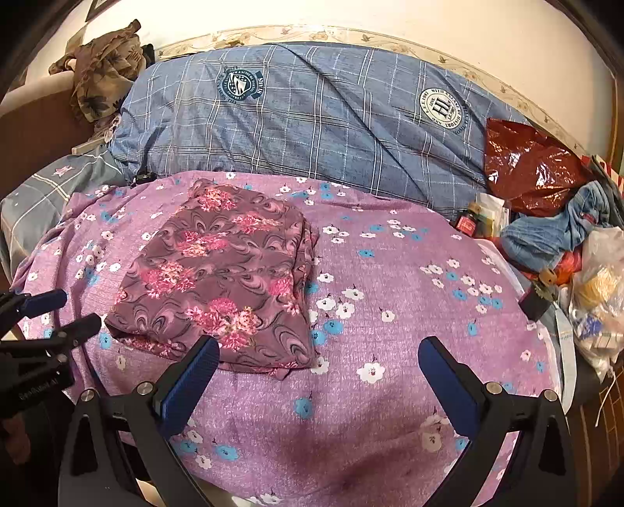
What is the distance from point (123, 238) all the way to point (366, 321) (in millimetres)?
419

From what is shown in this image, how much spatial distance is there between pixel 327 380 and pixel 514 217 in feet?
1.884

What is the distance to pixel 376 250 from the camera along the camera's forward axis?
14.10 inches

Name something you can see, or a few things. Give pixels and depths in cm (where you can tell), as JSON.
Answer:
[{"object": "red foil bag", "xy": [534, 167]}, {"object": "blue checked quilt", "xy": [312, 116], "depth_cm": 49.9}, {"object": "folded garment", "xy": [222, 277], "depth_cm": 23.4}, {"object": "purple flowered sheet", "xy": [390, 296], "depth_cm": 28.8}]

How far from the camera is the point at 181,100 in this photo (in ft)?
1.625

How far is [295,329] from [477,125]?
70.3 centimetres

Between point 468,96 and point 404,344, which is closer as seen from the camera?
point 404,344

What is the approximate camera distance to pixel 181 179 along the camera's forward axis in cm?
53.9

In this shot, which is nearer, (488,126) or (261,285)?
(261,285)

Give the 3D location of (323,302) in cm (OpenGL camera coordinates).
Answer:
(0.8, -4.1, -26.9)

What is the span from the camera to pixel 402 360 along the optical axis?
22.4cm

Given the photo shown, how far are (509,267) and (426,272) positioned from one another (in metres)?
0.252

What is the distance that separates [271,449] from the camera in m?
0.156

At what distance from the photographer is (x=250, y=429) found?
164 mm

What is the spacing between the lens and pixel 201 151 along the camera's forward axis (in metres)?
0.545

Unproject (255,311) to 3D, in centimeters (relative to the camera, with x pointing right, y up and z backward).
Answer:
(-5.5, -4.2, -21.4)

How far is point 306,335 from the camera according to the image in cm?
21.6

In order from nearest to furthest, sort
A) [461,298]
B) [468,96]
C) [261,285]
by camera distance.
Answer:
[261,285] < [461,298] < [468,96]
